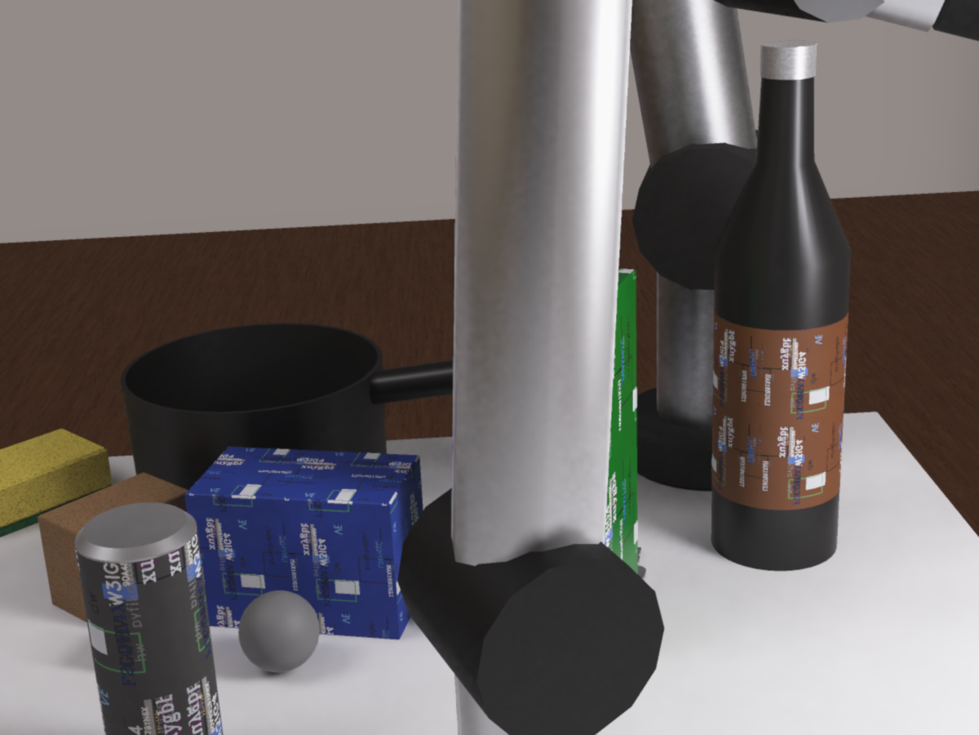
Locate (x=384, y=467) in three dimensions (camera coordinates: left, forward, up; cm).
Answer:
(5.9, 80.3, -5.6)

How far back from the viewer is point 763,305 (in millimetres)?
790

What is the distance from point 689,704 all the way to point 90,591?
0.983 feet

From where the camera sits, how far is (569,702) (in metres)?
0.513

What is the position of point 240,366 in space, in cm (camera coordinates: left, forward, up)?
(17.8, 102.1, 0.1)

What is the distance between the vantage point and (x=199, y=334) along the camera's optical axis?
1001 millimetres

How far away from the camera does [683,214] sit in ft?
2.931

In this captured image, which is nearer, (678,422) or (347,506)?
(347,506)

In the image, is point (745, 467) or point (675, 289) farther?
point (675, 289)

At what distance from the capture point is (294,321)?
435.7cm

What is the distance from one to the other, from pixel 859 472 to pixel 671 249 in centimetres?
20.8

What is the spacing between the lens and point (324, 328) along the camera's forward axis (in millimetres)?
1005

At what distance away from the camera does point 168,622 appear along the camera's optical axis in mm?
626

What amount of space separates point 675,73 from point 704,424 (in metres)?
0.233

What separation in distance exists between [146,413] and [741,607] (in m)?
0.377

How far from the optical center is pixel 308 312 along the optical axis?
14.550ft

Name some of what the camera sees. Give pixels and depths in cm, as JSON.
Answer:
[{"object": "bottle", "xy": [780, 339], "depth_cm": 79.3}, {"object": "box", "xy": [307, 534], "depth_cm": 77.6}]

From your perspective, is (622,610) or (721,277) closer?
(622,610)
